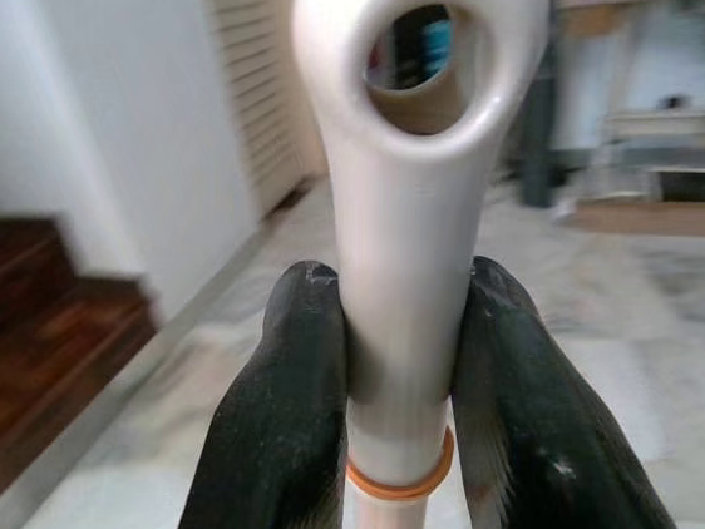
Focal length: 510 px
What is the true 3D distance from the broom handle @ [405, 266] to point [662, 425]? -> about 1013 mm
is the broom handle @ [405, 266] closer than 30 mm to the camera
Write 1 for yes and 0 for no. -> 0
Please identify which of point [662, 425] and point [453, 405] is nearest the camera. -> point [453, 405]
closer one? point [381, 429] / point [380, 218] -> point [380, 218]
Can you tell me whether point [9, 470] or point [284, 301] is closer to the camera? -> point [284, 301]
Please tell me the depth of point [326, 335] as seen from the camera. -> about 73 mm
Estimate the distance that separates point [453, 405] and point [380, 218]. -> about 37 mm
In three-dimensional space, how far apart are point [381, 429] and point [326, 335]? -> about 30 mm
